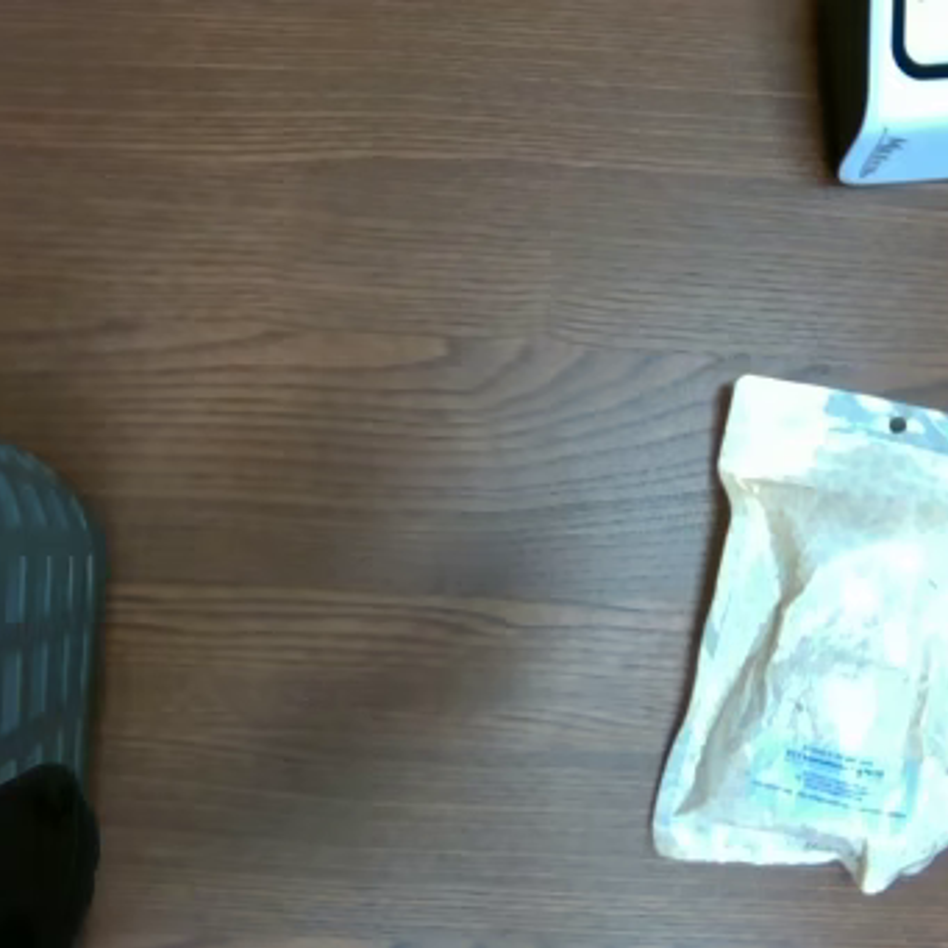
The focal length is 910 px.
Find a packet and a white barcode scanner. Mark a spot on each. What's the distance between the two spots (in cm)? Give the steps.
Packet: pixel (893, 499), depth ~ 41.9 cm
White barcode scanner: pixel (943, 68), depth ~ 38.4 cm
Difference in the image plane ~ 18.5 cm
Depth difference = 41.9 - 38.4 = 3.5 cm
Straight-line distance = sqrt(difference in the image plane**2 + depth difference**2) = sqrt(18.5**2 + 3.5**2) = 18.8 cm
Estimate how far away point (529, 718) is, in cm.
42.7
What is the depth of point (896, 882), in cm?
43.7
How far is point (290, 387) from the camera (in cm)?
42.6
